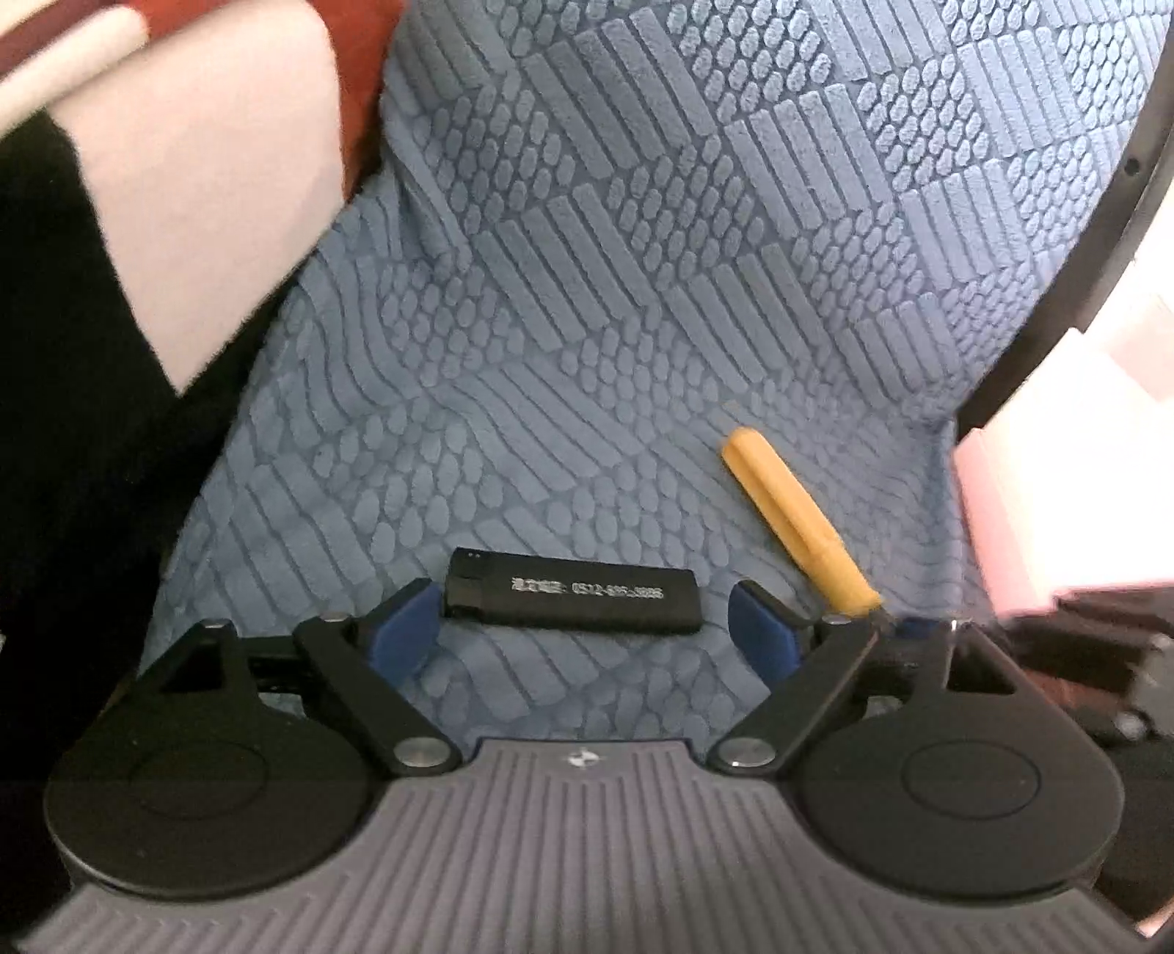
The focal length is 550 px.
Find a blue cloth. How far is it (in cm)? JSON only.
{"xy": [624, 294], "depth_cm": 23.4}
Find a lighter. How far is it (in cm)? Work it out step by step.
Position in the image: (573, 593)
Endpoints: (570, 631), (577, 560)
Apparent size = √((577 - 570)² + (631 - 560)²) = 71 px
Physical size ≈ 2.0 cm
Distance from the camera = focal length · physical size / apparent size = 550 · 2.0 / 71 = 15.5 cm
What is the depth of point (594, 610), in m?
0.14
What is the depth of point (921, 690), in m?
0.07
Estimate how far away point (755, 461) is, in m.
0.19
